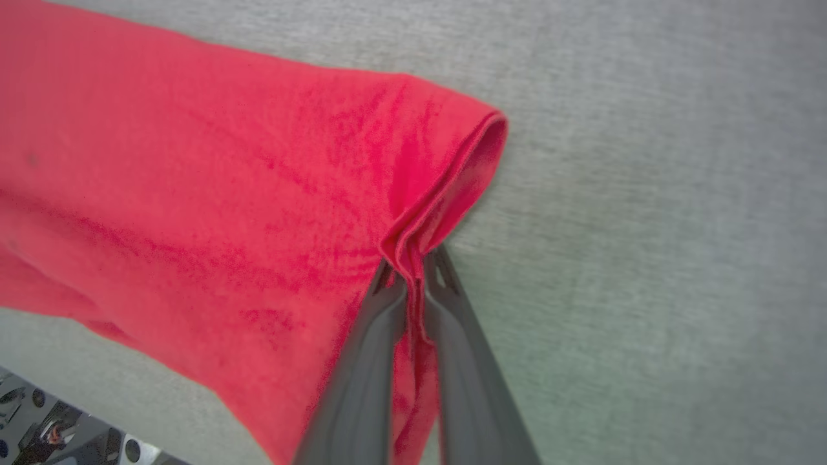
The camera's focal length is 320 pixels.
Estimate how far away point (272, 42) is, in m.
0.111
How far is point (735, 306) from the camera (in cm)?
9.2
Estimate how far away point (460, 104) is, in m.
0.093
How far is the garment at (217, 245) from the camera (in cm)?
12.2
